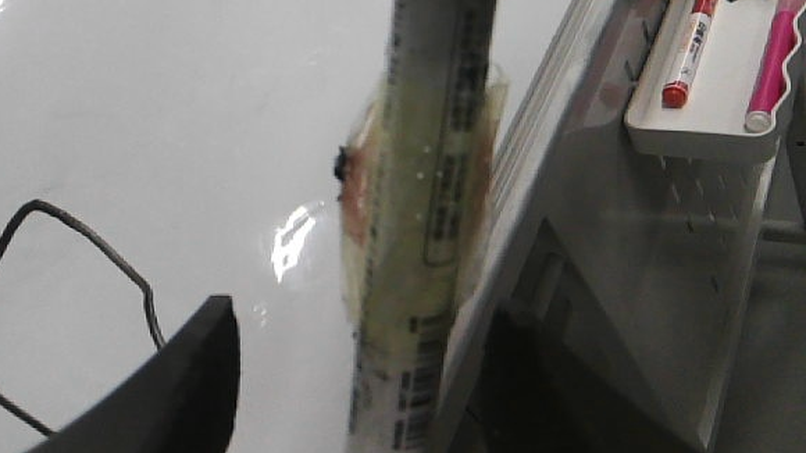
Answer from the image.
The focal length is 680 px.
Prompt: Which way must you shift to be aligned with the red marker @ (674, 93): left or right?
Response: Right

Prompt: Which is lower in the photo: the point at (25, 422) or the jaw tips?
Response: The point at (25, 422)

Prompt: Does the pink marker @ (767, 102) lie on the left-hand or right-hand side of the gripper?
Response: Right

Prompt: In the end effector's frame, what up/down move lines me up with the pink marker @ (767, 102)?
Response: Down 4.8 centimetres

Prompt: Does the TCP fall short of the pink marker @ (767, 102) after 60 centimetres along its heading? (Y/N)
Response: N

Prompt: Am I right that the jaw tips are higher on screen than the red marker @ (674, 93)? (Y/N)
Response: N

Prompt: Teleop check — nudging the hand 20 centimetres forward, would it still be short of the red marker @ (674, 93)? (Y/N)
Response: Y

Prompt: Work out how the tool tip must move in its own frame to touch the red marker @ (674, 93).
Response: Right 21.1 centimetres / down 5.3 centimetres / forward 33.9 centimetres

